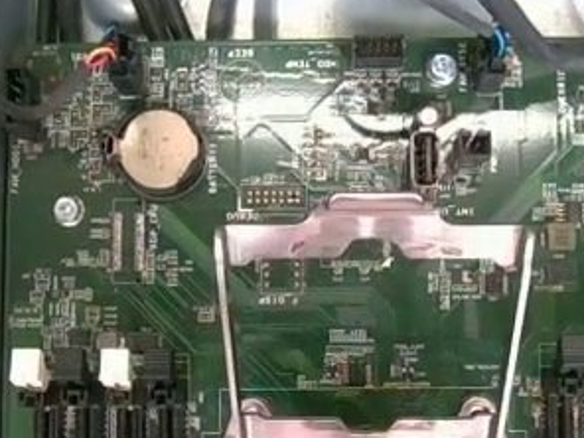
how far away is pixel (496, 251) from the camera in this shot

151 mm

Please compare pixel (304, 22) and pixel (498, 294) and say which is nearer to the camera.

pixel (498, 294)

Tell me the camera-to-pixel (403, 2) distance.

224 mm

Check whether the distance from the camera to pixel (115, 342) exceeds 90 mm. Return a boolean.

true

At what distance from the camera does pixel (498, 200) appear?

197 mm

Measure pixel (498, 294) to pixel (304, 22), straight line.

92 mm

